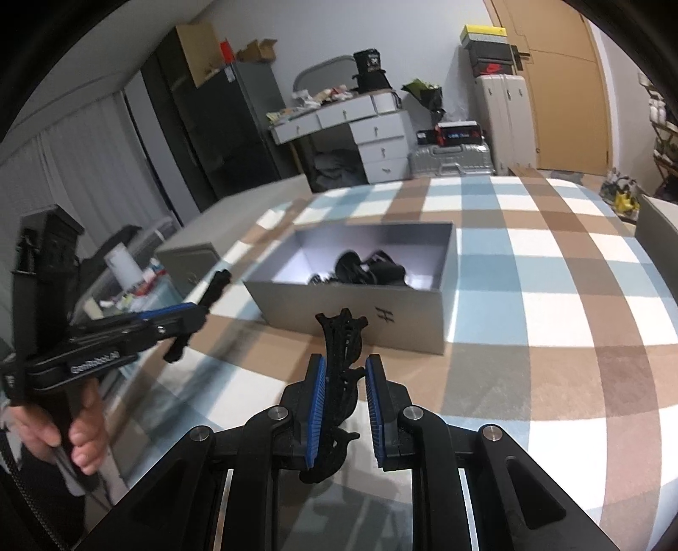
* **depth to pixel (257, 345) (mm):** 256
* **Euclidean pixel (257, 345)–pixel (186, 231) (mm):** 622
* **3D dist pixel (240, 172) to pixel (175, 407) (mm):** 2231
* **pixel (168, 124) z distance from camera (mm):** 1793
